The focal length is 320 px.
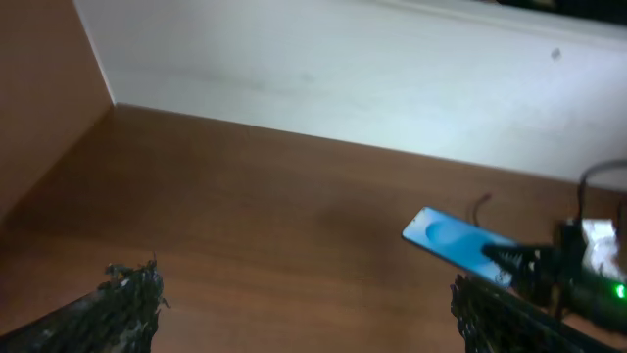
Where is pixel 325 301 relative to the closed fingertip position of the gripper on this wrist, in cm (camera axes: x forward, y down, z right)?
(46.9, 18.7, 2.1)

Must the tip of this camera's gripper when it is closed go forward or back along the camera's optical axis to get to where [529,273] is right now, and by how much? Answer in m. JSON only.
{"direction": "forward", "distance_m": 0.285}

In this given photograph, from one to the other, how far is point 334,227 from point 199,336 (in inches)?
12.73

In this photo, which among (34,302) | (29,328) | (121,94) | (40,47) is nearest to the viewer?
(29,328)

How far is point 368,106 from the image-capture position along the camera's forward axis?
0.81m

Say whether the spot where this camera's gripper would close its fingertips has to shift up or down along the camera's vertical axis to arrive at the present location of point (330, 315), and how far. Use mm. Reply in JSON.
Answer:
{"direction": "down", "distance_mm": 205}

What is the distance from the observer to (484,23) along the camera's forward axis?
2.130ft

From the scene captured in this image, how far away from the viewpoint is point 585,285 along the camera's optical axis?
1.147ft

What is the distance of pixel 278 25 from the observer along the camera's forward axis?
2.242 feet

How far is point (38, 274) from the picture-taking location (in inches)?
20.42

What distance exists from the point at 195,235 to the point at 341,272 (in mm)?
290

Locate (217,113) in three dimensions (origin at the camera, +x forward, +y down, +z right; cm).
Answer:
(85.5, -17.2, -26.2)

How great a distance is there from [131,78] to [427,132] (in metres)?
0.78

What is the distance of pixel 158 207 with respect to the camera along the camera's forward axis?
0.65 metres

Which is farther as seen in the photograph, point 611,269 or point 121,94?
point 121,94

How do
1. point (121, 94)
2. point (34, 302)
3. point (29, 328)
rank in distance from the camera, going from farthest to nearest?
point (121, 94) → point (34, 302) → point (29, 328)

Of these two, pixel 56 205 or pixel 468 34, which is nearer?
pixel 56 205

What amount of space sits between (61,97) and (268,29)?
1.542ft

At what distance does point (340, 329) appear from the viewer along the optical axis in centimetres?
53.4

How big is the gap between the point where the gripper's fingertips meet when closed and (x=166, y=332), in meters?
0.50

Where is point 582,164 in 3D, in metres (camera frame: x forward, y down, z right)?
(0.890, -0.037, 0.758)

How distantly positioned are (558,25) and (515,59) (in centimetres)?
9.2

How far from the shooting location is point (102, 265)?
0.55 meters

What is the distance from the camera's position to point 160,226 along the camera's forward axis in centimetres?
61.7

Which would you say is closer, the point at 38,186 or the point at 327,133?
the point at 38,186

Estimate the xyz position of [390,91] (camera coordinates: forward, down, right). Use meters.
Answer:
(0.775, -0.209, 0.185)

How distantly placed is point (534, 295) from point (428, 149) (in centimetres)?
56.1
